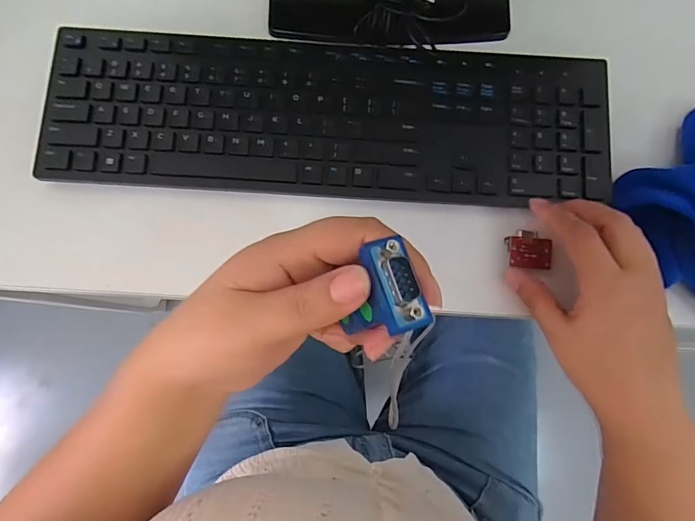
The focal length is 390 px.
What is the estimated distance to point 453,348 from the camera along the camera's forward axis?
0.520m

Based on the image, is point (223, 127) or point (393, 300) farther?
point (223, 127)

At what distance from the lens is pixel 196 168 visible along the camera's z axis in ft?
0.981

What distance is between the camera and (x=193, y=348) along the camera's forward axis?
17.7 centimetres

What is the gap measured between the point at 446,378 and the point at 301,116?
1.204 ft

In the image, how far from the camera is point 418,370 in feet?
1.716

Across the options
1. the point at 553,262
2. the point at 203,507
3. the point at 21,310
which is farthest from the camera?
the point at 21,310

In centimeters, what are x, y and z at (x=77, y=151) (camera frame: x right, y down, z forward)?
(-20.3, -8.2, 29.5)

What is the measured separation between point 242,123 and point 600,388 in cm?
30.8

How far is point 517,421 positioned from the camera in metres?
0.482

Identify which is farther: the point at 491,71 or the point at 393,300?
the point at 491,71

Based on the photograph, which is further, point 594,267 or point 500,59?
point 500,59

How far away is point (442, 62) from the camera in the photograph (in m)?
0.311

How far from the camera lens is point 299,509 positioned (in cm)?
21.1

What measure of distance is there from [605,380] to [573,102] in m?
0.211

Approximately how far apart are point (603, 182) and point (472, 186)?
3.99 inches

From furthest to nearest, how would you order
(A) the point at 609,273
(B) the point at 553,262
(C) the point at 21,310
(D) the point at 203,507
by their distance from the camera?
(C) the point at 21,310 → (B) the point at 553,262 → (A) the point at 609,273 → (D) the point at 203,507

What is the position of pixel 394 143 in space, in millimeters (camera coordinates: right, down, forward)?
(36, -90, 303)

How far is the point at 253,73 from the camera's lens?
307 millimetres

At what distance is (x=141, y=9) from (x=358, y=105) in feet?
0.912

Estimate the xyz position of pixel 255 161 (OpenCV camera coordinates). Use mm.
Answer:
(-70, -76, 300)

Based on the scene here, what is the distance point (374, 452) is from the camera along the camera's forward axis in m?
0.392

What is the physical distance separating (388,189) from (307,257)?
0.482ft
